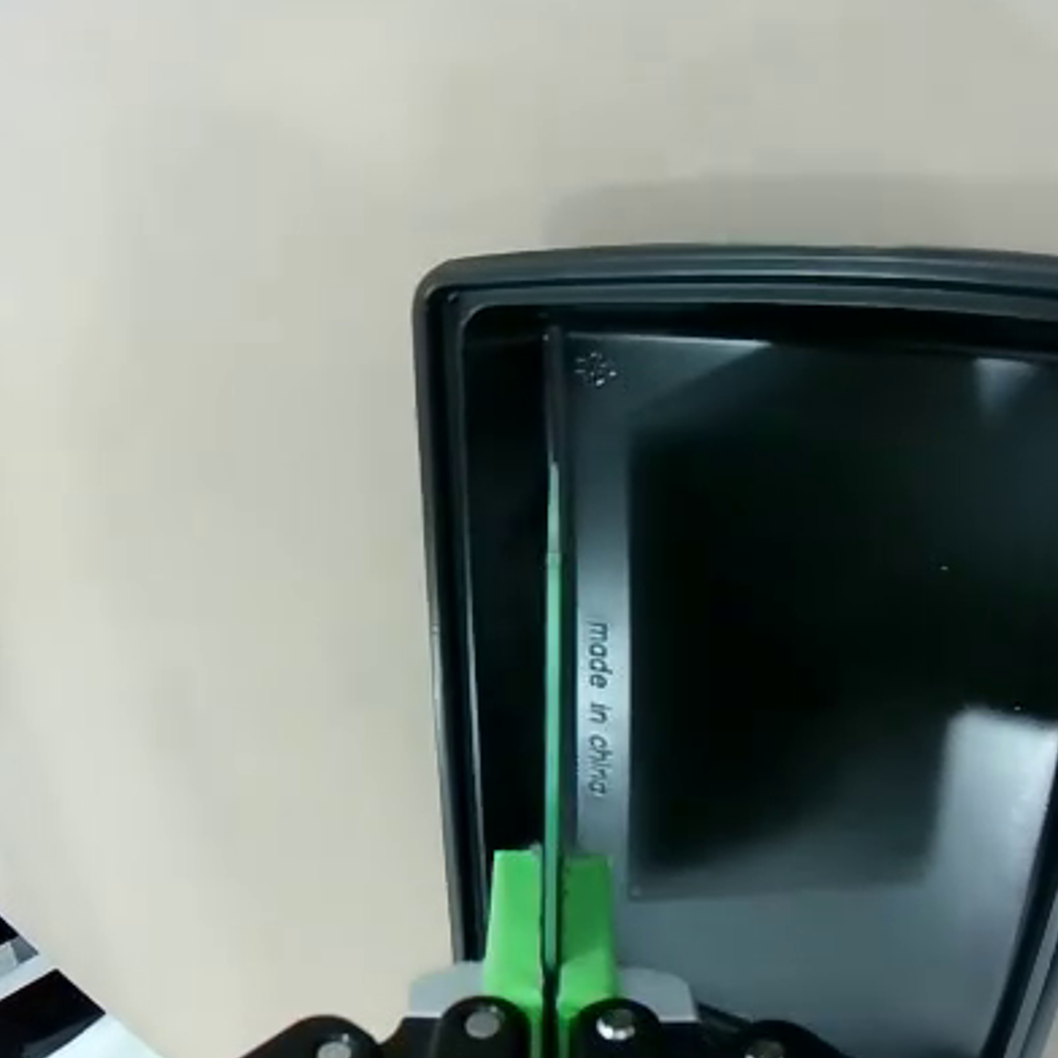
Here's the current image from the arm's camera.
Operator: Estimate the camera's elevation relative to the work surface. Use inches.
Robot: Approximately 6.8 inches
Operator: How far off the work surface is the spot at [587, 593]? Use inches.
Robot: Approximately 0.0 inches
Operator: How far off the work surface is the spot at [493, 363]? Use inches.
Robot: Approximately 0.8 inches
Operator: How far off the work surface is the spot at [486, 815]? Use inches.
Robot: Approximately 1.1 inches
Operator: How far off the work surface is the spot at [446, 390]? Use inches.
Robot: Approximately 1.2 inches
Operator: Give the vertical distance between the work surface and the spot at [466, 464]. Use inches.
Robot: Approximately 1.1 inches
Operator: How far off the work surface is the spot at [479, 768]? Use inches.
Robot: Approximately 1.1 inches
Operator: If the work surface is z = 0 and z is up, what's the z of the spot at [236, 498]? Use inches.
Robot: Approximately 0.0 inches
